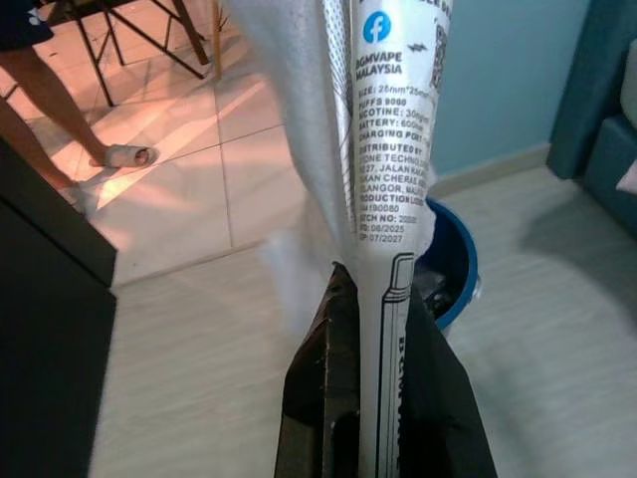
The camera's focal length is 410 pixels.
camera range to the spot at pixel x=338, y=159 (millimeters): 70
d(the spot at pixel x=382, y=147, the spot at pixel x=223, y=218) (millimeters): 1181
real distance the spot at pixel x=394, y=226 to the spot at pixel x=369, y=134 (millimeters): 14
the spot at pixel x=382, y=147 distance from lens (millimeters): 61
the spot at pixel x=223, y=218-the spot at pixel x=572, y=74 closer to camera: spot at pixel x=572, y=74
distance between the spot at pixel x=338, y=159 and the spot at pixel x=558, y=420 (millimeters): 890
